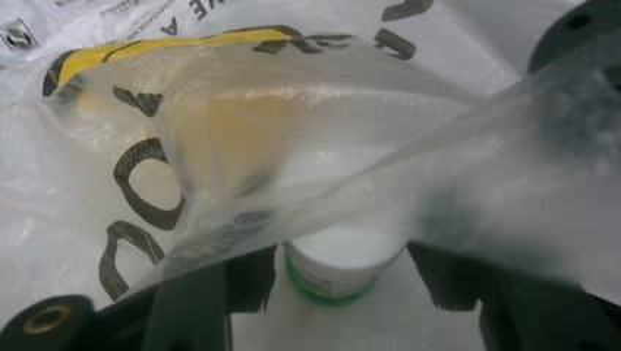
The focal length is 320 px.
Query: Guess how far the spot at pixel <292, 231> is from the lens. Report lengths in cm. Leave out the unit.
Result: 7.2
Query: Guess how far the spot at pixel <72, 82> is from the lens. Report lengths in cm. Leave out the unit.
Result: 16.2
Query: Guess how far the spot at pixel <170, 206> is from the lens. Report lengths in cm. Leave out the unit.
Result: 13.4
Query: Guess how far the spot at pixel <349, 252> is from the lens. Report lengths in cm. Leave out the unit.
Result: 7.0
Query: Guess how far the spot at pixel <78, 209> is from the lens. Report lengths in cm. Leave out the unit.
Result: 13.3
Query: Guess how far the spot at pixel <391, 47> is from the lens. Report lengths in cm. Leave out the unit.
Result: 20.4
